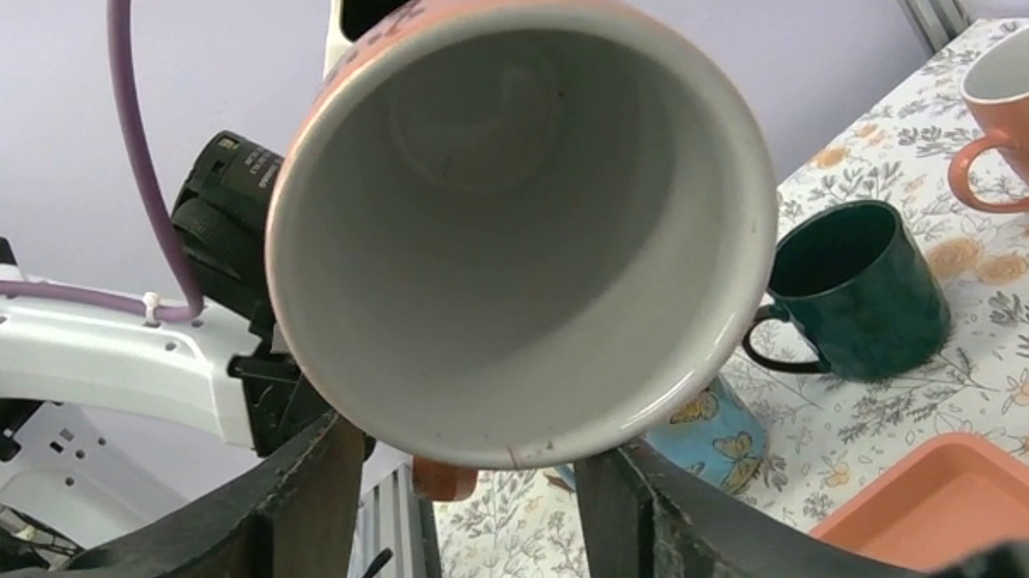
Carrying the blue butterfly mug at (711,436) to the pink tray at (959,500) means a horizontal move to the right in the frame.
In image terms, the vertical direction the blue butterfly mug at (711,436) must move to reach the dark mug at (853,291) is up.
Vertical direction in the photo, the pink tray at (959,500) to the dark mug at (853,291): up.
